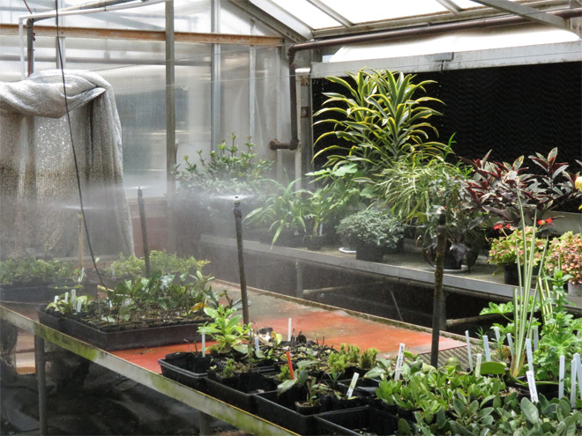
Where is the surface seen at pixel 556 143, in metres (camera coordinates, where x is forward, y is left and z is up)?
(1.34, -0.48, 0.14)

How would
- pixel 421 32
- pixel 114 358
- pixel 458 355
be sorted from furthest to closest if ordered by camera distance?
1. pixel 114 358
2. pixel 458 355
3. pixel 421 32

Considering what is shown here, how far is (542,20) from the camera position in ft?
4.17

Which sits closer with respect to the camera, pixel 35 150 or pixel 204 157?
pixel 204 157

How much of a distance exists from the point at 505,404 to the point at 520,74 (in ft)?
2.09

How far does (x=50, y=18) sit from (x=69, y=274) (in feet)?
3.53

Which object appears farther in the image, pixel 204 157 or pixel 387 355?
pixel 204 157

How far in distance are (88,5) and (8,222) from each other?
0.89m

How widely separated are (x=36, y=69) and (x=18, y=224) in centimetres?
58

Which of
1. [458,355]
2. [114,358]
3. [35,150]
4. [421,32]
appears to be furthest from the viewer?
[35,150]

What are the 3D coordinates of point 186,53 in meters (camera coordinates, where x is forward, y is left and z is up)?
(2.61, 0.37, 0.59)

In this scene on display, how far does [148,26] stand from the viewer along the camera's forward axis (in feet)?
9.14

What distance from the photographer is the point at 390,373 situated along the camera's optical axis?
63.2 inches

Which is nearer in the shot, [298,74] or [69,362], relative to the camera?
[298,74]

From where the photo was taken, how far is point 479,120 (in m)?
1.43

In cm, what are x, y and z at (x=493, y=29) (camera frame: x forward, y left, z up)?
(136, -37, 35)

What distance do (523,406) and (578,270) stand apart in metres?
0.32

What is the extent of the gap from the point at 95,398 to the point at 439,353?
1.46 metres

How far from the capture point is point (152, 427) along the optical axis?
252 centimetres

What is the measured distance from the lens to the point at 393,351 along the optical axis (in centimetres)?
173

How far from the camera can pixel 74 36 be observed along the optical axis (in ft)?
9.02

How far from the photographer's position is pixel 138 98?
2357 mm

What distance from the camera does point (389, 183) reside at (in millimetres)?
1572
